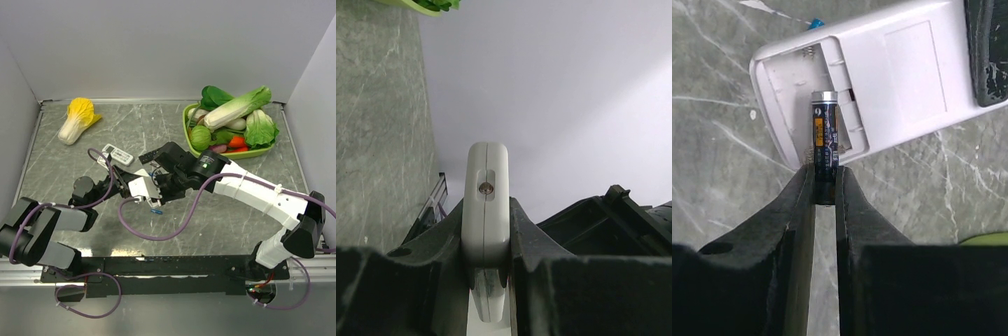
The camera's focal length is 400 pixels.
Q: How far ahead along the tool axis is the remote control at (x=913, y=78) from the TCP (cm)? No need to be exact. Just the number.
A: 3
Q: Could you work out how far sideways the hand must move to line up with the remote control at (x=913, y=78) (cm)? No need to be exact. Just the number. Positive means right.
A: 3
